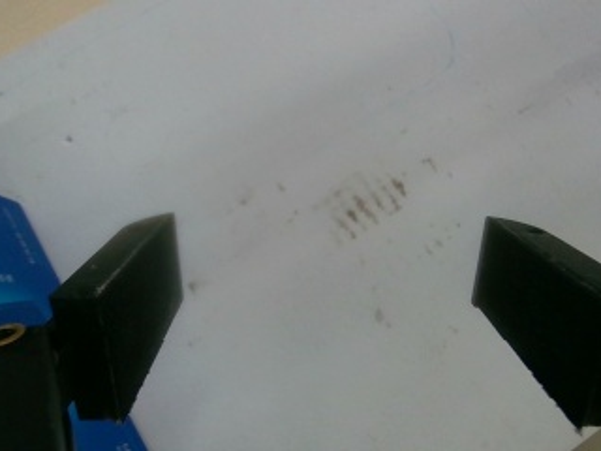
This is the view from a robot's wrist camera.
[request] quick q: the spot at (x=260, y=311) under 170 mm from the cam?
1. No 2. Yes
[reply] 1
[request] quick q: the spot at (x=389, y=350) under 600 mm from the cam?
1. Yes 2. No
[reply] 1
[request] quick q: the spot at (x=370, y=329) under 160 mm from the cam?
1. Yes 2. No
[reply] 2
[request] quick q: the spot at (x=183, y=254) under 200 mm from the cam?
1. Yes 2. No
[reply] 2
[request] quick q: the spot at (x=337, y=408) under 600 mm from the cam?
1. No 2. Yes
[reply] 2
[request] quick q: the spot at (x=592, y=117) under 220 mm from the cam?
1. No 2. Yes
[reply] 1
